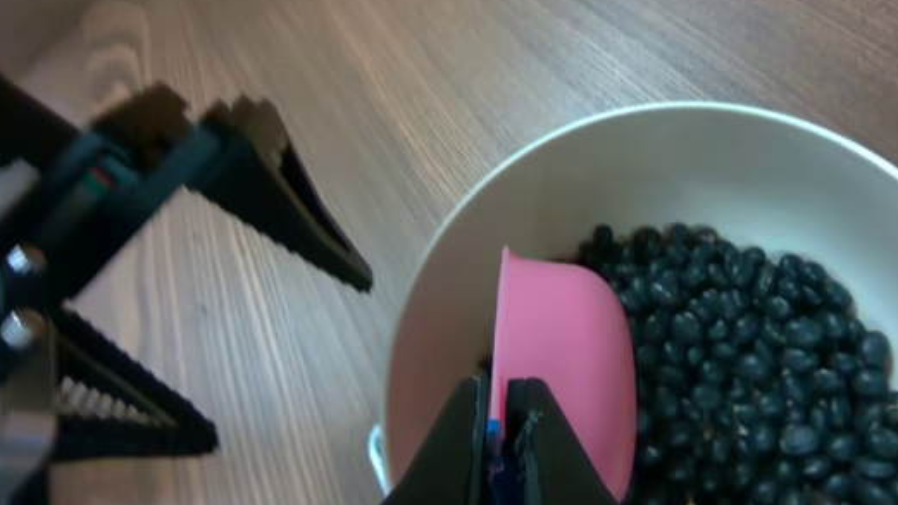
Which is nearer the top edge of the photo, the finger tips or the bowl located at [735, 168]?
The bowl located at [735, 168].
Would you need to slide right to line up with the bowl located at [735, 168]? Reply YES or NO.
YES.
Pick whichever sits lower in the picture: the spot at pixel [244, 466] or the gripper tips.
The spot at pixel [244, 466].
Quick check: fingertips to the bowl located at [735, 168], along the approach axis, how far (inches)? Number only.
3.8
